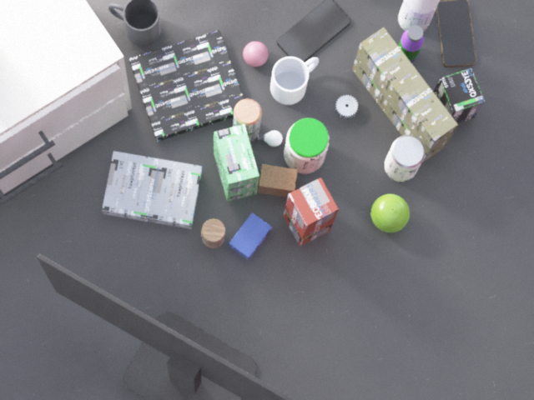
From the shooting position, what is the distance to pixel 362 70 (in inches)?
122.71

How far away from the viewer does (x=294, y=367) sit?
9.988 feet

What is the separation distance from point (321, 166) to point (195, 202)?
26.0cm

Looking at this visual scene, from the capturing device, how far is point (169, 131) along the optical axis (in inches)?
122.51

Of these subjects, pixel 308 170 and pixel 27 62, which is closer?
pixel 27 62

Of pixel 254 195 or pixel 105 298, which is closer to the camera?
pixel 105 298

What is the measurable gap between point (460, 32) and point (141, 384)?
954 millimetres

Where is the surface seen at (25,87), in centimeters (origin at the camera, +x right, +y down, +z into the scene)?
(-42.7, -19.8, 279.6)

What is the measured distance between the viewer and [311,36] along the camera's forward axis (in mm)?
3184

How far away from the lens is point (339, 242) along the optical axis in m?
3.102

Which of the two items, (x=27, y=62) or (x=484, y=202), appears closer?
(x=27, y=62)

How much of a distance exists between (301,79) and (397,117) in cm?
21.3

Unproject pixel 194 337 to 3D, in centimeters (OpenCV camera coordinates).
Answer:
(-13.9, 26.6, 304.0)

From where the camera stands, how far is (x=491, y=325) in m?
3.078

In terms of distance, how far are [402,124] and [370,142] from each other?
8.3cm

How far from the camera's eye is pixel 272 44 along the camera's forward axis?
10.451 feet

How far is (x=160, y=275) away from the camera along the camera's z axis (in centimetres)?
307.4
